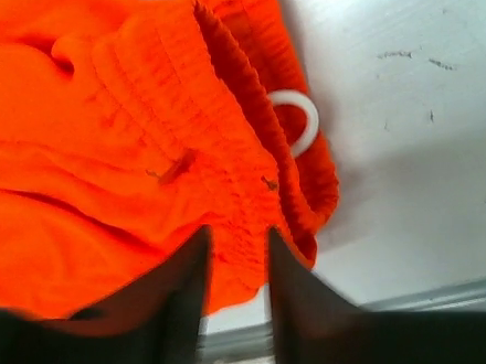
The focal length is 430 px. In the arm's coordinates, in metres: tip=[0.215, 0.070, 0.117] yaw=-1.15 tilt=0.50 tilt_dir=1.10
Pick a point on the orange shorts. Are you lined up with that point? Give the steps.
Orange shorts: pixel (90, 121)
Where the gripper would land: (291, 153)
Error right in the image ≈ -0.124 m
Error up in the image ≈ -0.004 m
Image right, in the arm's axes = (cos(yaw), sin(yaw)) = (cos(-1.15), sin(-1.15)) = (0.408, -0.913)
Image up, in the arm's axes = (-sin(yaw), cos(yaw)) = (0.913, 0.408)
Move = error right × image right + error up × image up = -0.124 × (0.408, -0.913) + (-0.004) × (0.913, 0.408) = (-0.054, 0.112) m
Goal = tip + move = (0.215, 0.070) + (-0.054, 0.112) = (0.161, 0.182) m
Length of the move = √((-0.054)² + 0.112²) = 0.124 m
Lined up (within 0.02 m)? 0.124 ≥ 0.02, so no
